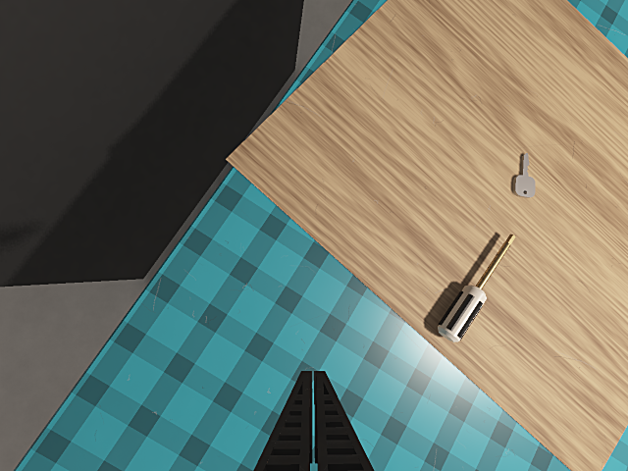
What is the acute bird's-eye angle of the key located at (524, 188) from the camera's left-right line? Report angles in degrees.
Around 82 deg

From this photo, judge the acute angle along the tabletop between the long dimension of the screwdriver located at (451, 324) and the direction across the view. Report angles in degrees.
Around 52 deg

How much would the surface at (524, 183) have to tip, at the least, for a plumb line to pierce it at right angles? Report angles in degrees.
Around 0 deg

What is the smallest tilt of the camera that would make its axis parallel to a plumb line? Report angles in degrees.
Around 10 deg

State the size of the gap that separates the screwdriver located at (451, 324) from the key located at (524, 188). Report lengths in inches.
Around 1.7 inches

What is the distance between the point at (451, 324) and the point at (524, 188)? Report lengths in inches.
Around 6.2 inches

